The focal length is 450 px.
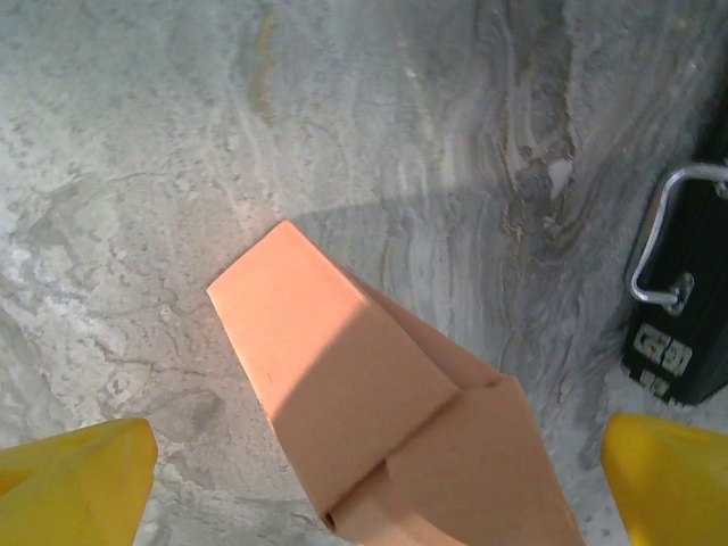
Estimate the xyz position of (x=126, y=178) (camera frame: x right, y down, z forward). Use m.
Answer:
(-0.075, -0.029, 0.136)

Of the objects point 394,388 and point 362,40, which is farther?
point 362,40

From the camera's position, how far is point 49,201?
0.129m

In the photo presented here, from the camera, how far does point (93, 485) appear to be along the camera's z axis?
7.5 centimetres

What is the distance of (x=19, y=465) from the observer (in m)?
0.071

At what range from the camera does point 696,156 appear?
0.300 metres

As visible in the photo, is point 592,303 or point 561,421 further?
point 561,421

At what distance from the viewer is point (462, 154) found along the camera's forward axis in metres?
0.199

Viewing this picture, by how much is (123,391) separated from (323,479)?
0.111 meters

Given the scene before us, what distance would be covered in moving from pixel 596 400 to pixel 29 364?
0.443m

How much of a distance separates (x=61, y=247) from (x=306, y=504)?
0.203 meters

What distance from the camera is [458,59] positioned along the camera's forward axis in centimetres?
17.5

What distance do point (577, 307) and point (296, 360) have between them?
0.259m

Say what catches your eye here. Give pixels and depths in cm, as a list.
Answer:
- grey marbled table (137, 137): 13.3 cm
- paper box (341, 375): 11.2 cm

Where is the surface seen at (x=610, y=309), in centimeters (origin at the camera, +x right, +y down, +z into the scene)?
(18.9, 2.8, 34.7)

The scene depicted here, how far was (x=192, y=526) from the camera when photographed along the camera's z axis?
225 millimetres

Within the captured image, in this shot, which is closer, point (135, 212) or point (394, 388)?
point (394, 388)

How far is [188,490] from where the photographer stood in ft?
0.694
